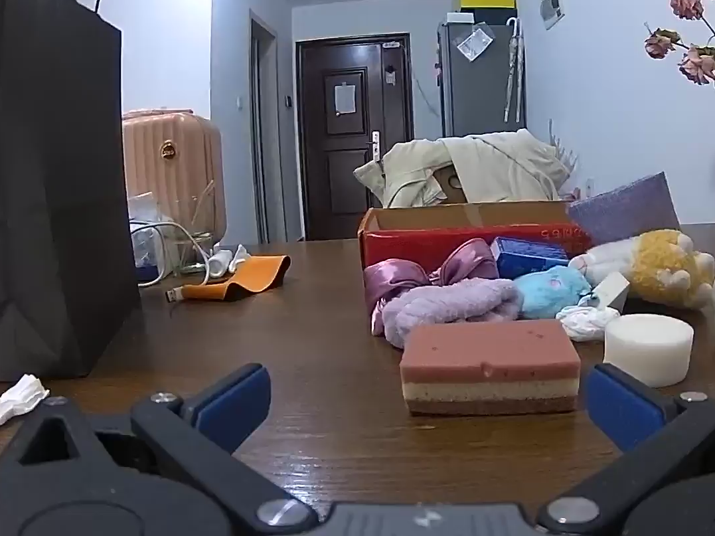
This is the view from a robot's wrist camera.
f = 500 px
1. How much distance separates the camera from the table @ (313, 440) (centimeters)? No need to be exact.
About 24 cm.
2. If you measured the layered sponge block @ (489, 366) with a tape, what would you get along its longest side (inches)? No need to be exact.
About 4 in.
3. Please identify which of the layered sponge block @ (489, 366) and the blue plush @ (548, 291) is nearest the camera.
The layered sponge block.
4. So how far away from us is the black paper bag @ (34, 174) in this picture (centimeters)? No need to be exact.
About 27 cm.
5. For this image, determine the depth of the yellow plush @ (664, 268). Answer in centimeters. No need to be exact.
About 37 cm.
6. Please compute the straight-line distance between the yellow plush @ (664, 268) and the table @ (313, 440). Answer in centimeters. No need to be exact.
About 29 cm.
